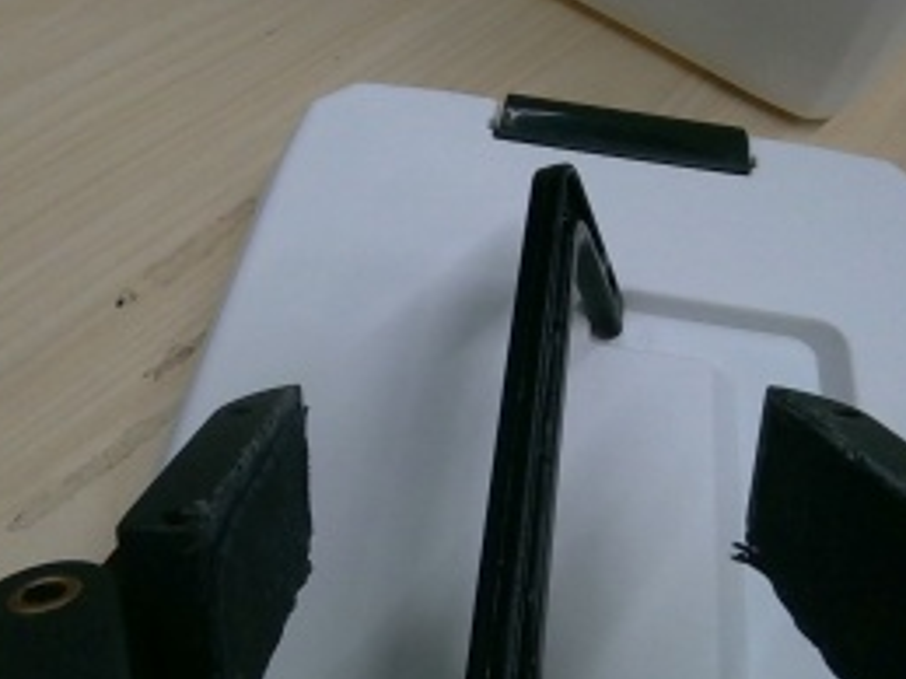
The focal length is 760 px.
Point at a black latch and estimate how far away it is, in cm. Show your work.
Pixel: (624, 134)
Opposite edges: (499, 115), (751, 153)
Apparent size = sqrt((751 - 499)^2 + (153 - 115)^2) = 255 px
Real size: about 6.8 cm
Depth = focal length * real size / apparent size = 760 * 6.8 / 255 = 20.3 cm
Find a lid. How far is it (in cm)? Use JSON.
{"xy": [393, 264], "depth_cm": 18.1}
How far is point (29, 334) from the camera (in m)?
0.195
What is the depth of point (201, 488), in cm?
7.5
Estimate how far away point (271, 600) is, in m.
0.084
